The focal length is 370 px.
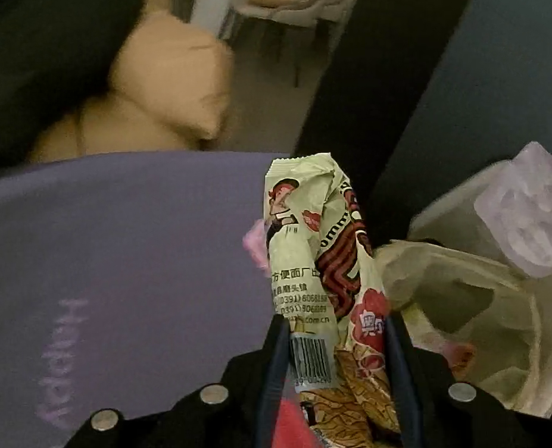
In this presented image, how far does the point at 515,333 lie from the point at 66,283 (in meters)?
0.482

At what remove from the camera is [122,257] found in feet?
1.030

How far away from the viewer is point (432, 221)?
51.9 centimetres

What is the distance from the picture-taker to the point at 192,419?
6.9 centimetres

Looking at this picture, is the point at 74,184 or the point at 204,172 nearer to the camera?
the point at 74,184

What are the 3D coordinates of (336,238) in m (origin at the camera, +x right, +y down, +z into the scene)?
(0.022, 0.005, 0.132)

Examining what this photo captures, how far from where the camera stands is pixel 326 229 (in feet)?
0.442

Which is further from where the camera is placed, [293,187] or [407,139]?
[407,139]

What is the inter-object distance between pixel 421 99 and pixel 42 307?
1.482 ft

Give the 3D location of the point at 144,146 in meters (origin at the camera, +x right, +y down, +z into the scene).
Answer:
(-0.190, -0.110, 0.495)

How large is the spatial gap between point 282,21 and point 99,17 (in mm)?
1611

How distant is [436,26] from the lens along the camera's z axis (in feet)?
1.220

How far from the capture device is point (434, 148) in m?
0.444

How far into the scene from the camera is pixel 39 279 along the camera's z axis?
27.4cm

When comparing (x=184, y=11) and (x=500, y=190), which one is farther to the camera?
(x=184, y=11)

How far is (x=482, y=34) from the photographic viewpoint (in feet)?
1.084

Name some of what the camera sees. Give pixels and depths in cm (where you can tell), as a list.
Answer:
- cream trash bag [463, 287]: 42.5 cm
- purple counter [11, 275]
- noodle wrapper [320, 275]: 12.6 cm

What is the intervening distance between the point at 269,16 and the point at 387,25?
1.548 meters
